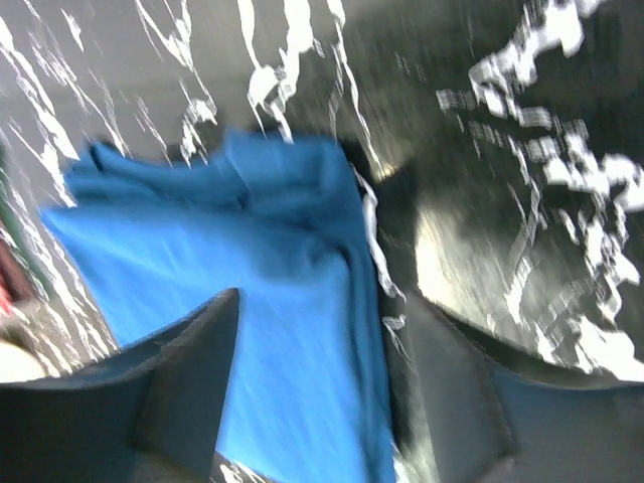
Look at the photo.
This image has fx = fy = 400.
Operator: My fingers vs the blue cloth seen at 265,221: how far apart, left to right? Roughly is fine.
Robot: 3 centimetres to the left.
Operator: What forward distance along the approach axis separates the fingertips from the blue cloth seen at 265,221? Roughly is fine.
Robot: ~6 centimetres.
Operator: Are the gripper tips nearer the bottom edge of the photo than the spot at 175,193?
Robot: Yes.
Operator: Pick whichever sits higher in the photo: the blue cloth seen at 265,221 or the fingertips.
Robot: The blue cloth seen at 265,221.
